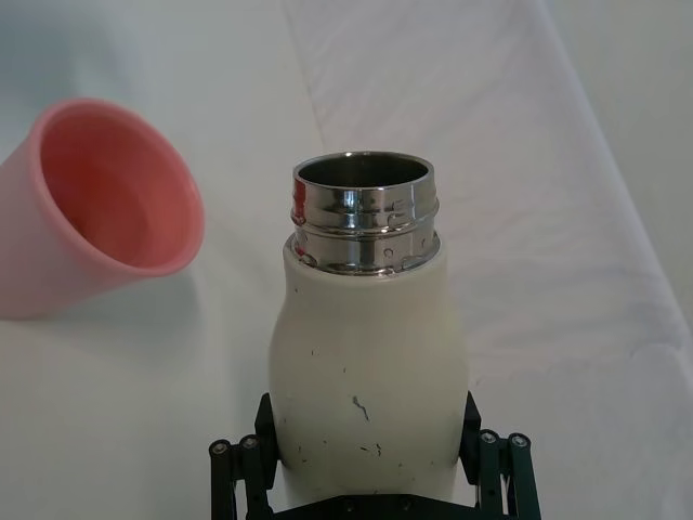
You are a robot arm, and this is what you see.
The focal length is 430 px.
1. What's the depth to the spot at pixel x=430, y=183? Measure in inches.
About 4.6 inches.
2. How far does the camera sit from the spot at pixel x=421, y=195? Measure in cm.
About 11.3 centimetres.
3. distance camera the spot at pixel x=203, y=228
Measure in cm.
About 17.8 centimetres.
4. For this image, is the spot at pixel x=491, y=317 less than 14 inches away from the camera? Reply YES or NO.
NO.
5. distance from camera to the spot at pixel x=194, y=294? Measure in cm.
About 27.3 centimetres.
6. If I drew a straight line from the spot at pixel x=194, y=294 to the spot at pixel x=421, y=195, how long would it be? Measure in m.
About 0.203 metres.
